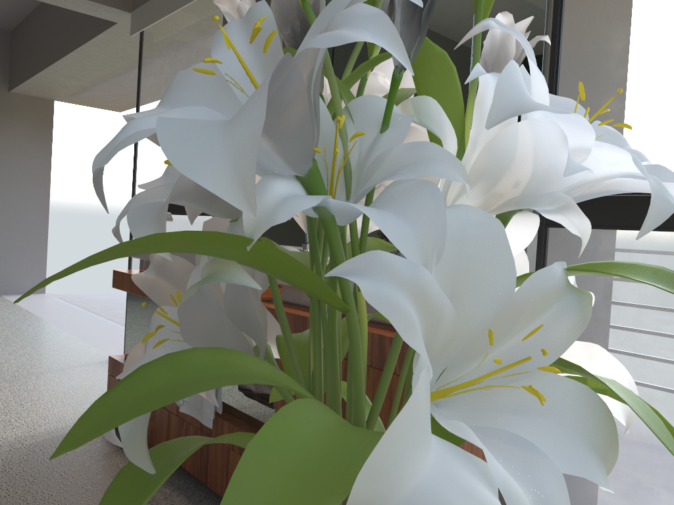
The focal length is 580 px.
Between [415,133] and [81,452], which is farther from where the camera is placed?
[81,452]

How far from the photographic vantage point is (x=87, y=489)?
2022 mm

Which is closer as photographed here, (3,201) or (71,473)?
(71,473)

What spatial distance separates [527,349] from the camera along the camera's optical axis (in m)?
0.35

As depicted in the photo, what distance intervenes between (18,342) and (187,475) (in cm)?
272

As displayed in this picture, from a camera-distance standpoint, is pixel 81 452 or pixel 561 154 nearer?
pixel 561 154

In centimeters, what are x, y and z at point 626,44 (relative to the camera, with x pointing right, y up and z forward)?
(285, 199, 574)

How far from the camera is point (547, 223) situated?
1.59 m

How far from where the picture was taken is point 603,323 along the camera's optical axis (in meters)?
5.34

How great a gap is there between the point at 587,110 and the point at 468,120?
87 mm

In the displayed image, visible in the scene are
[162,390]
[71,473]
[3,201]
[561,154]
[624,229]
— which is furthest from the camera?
[3,201]

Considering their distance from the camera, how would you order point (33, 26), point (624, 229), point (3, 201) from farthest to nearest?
point (3, 201)
point (33, 26)
point (624, 229)

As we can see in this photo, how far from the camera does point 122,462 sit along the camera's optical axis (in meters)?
2.26

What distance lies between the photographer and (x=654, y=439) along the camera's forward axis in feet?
19.6

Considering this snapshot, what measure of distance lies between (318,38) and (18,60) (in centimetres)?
720

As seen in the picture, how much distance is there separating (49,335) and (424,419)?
491cm

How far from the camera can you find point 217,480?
193 centimetres

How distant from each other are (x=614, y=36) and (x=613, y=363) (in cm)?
612

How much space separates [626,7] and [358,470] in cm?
670

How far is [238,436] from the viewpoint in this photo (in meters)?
0.40

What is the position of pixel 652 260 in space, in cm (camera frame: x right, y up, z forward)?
(183, -8, 338)

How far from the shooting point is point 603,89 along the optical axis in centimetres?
569

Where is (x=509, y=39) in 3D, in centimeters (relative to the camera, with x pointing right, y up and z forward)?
(15, 18, 51)
